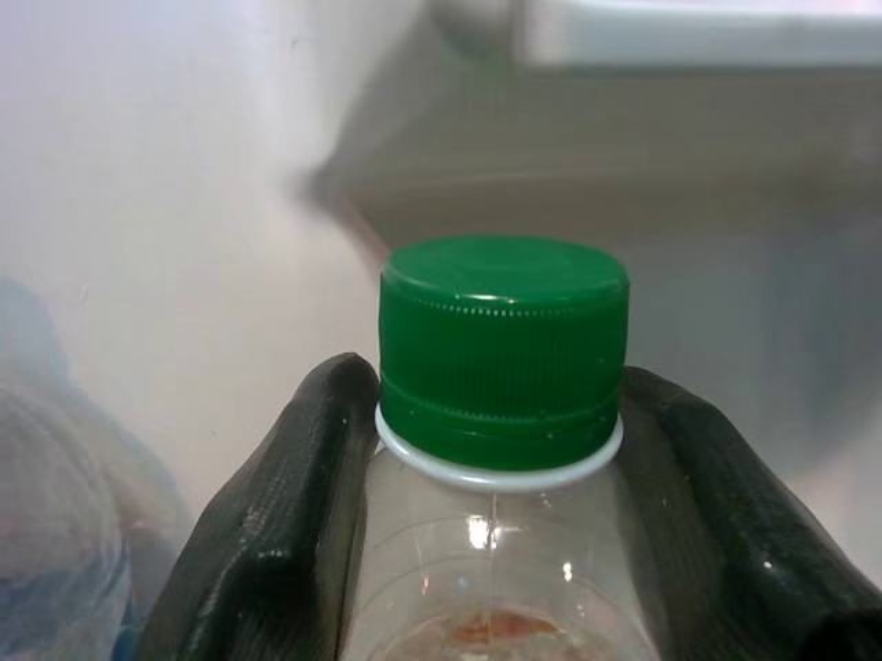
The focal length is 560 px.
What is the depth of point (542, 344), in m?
0.060
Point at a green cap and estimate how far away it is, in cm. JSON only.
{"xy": [503, 351], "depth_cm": 6.0}
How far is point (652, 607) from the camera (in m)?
0.072
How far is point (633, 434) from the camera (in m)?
0.078
